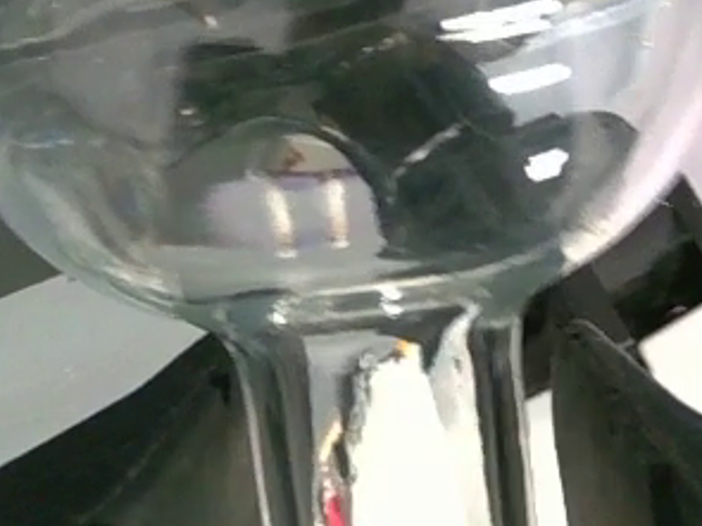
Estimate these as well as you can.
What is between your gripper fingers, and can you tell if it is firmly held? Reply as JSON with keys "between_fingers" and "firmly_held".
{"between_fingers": "clear glass object", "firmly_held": "can't tell"}
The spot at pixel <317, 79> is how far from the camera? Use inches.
around 3.3in
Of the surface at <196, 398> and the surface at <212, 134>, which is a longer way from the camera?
the surface at <196, 398>
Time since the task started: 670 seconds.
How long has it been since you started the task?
It has been 670 seconds since the task started.
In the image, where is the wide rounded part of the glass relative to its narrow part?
Above the narrow part
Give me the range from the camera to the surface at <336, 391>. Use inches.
around 4.0in
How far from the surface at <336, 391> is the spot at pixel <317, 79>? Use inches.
around 1.3in
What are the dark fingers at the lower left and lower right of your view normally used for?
They are normally used for gripping and holding objects.
